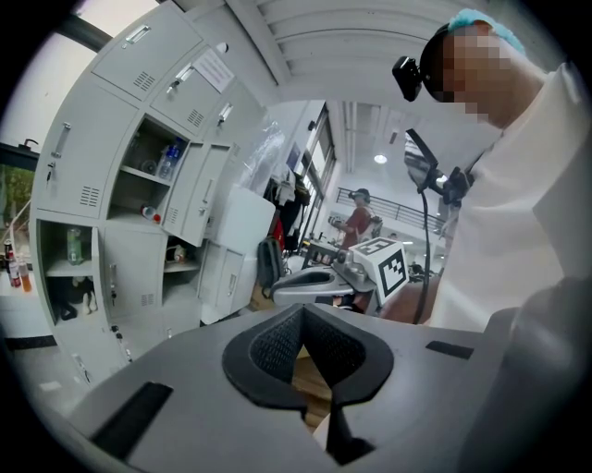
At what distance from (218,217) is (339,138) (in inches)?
211.13

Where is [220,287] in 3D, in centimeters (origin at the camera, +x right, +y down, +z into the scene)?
(-49.9, 32.9, 77.7)

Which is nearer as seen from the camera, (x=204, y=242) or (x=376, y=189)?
(x=204, y=242)

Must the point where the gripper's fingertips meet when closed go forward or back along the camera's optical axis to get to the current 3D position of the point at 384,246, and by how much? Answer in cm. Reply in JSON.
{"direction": "forward", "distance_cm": 7.9}

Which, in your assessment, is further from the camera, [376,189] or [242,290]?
[376,189]

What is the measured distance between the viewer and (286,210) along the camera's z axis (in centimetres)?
180.3

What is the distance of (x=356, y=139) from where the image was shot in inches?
172.36

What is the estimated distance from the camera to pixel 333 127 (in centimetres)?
394.8

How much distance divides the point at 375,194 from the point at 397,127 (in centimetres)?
286.0

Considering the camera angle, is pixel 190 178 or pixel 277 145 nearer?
pixel 190 178

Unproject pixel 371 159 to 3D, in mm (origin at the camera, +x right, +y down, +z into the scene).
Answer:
(2997, -3224, 5100)

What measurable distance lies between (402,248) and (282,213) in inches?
66.09

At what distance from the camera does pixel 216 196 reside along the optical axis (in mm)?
727

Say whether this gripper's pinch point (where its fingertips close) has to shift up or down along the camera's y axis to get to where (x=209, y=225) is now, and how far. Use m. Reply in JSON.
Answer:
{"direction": "up", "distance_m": 0.110}

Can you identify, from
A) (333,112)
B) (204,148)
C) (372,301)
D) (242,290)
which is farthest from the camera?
(333,112)

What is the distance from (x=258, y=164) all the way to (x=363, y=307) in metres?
1.19

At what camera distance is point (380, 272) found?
16.0cm

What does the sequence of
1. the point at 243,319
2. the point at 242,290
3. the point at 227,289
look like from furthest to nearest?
1. the point at 242,290
2. the point at 227,289
3. the point at 243,319

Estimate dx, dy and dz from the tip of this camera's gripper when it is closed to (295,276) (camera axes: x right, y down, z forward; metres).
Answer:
(-0.015, 0.012, 0.107)

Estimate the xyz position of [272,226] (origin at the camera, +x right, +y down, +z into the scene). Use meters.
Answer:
(-0.281, -0.088, 1.389)

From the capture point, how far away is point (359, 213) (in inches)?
61.88

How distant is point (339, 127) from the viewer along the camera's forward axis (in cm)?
392.3

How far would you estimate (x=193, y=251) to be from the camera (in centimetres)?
83.6

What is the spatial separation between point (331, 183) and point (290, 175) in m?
4.79

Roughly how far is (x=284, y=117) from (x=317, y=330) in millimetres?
2258

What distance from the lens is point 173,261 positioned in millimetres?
680

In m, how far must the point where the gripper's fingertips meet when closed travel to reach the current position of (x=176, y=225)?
0.67
